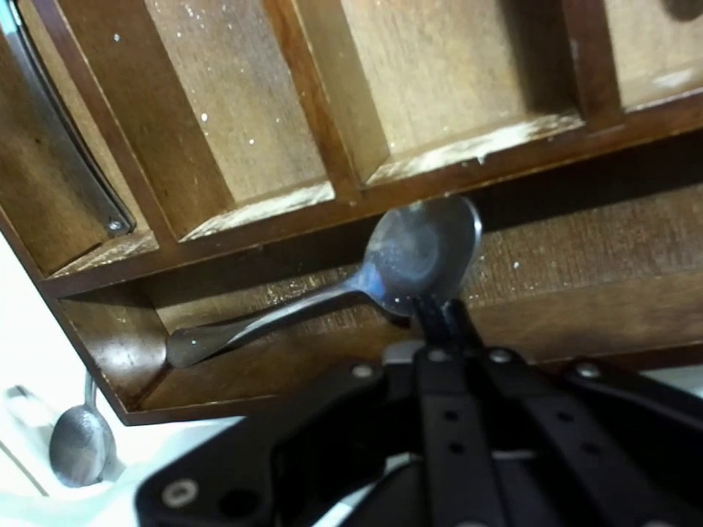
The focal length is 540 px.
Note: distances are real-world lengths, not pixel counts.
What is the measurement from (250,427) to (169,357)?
0.177m

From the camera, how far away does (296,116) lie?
0.199m

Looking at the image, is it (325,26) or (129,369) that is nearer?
(325,26)

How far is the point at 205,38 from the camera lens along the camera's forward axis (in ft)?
0.645

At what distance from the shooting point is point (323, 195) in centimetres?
17.0

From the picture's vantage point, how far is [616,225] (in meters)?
0.186

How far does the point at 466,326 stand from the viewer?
5.71 inches

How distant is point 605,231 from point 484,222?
0.135 ft

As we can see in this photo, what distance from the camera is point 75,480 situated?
0.326 meters

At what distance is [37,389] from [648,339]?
0.332 metres

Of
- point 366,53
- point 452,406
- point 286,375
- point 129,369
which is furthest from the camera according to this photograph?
point 129,369

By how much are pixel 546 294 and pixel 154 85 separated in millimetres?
162

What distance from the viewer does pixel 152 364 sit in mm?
254

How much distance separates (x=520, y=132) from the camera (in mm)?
153

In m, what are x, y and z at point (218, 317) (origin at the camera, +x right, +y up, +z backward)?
(-0.063, -0.026, -0.255)

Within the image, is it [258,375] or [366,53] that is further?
[258,375]

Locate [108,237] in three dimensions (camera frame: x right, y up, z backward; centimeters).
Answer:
(-11.1, 1.2, -24.4)

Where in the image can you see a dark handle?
(69, 138)
